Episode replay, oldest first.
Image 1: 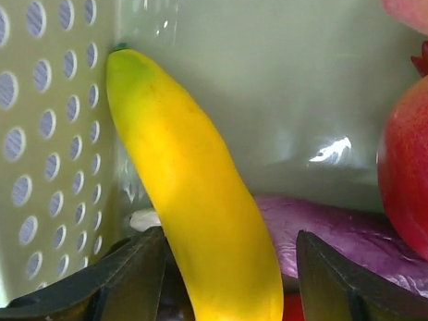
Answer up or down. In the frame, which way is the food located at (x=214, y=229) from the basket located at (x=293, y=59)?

down

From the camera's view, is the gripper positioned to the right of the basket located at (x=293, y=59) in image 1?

No

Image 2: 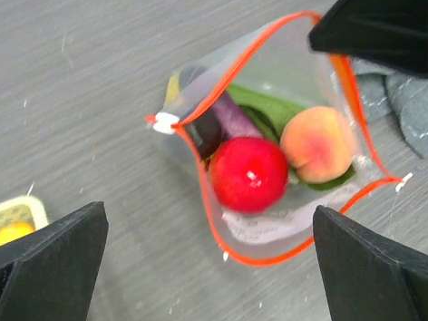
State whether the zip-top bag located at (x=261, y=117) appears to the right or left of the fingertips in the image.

right

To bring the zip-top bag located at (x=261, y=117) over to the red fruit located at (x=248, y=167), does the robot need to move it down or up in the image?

down

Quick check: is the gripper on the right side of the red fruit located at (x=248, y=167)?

No

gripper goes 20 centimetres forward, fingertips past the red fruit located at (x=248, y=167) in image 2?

Yes

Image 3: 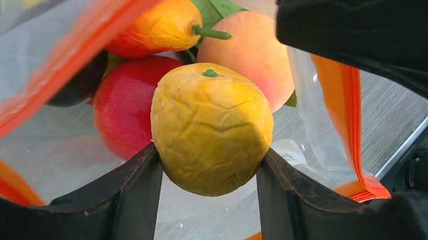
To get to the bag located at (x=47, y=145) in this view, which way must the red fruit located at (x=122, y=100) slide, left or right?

left

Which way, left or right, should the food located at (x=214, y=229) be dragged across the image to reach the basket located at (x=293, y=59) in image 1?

right

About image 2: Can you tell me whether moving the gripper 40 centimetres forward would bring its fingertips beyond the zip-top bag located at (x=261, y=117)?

Yes

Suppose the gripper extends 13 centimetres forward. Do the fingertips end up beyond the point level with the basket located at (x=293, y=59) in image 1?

Yes

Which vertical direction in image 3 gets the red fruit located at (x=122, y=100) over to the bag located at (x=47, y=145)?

down

